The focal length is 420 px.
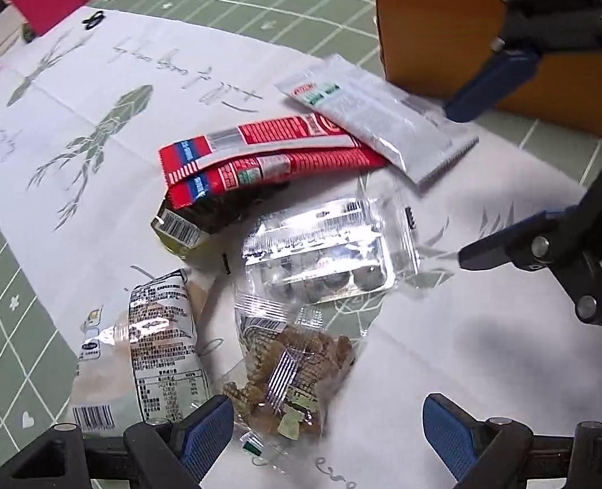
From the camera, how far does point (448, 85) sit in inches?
10.37

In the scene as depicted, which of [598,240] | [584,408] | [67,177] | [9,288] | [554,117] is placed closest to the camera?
[598,240]

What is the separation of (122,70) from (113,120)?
0.08 m

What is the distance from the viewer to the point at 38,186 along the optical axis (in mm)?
352

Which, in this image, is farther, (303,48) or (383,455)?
(303,48)

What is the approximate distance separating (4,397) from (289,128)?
0.980ft

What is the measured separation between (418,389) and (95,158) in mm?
322

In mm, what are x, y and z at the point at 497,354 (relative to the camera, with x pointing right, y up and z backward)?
(101, -55, -195)

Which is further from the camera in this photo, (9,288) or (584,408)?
(9,288)

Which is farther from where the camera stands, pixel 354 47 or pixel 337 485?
pixel 354 47

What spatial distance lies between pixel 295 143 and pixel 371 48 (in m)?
0.13

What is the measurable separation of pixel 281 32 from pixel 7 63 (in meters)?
0.55

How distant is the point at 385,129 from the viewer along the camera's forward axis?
10.03 inches

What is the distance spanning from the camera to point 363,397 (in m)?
0.20

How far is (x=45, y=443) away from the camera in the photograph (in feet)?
0.24

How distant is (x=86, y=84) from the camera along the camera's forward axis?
1.347 feet

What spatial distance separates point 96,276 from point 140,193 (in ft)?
0.23

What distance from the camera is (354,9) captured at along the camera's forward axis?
1.149 ft

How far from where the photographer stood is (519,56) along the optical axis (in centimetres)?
14.6

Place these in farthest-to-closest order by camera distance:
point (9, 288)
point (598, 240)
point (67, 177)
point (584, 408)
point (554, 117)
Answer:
point (67, 177) → point (9, 288) → point (554, 117) → point (584, 408) → point (598, 240)

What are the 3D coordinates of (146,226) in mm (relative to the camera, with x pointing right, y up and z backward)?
(-110, 15, -288)

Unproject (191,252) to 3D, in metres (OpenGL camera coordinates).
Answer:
(-0.070, -0.004, -0.264)

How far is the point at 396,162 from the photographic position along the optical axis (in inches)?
9.60
